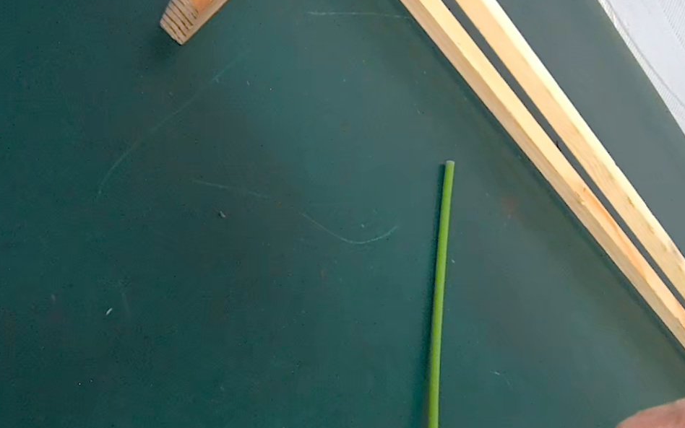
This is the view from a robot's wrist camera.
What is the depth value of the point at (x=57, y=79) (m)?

0.165 m.

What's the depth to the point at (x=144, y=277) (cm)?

16.8 cm.

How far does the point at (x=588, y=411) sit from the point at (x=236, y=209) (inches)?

9.8 in.

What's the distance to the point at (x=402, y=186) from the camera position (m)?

0.253 m.

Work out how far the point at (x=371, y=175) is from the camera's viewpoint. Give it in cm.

24.2 cm.

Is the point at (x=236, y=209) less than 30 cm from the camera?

Yes.

